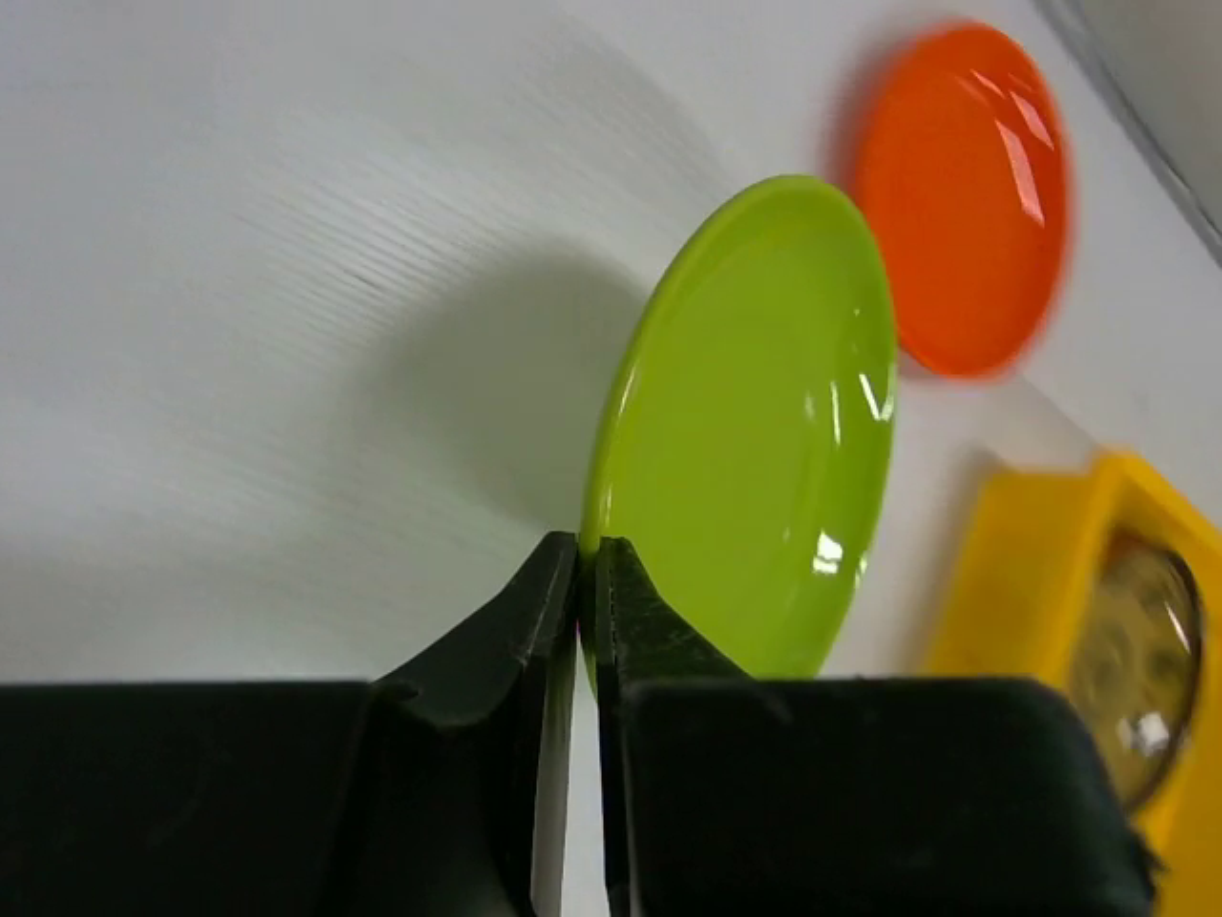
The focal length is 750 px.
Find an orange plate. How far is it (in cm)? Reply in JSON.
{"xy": [961, 180], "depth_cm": 33.0}
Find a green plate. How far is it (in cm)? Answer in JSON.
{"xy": [745, 434], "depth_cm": 19.1}
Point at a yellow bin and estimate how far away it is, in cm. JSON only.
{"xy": [1045, 526], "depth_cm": 33.5}
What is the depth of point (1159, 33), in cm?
38.7
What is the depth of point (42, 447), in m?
0.173
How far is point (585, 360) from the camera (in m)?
0.247
